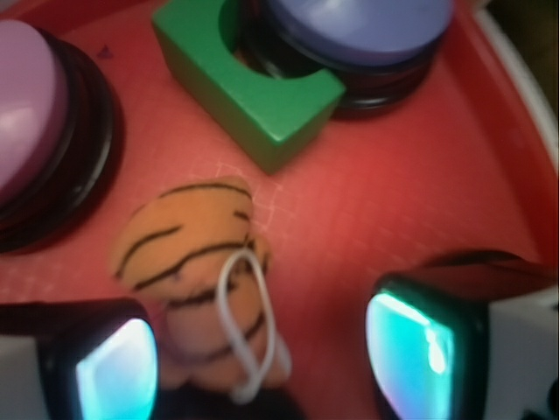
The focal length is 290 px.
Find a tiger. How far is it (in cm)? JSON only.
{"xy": [176, 244], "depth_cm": 7.1}
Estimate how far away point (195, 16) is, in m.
0.087
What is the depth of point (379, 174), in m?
0.118
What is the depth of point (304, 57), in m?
0.091
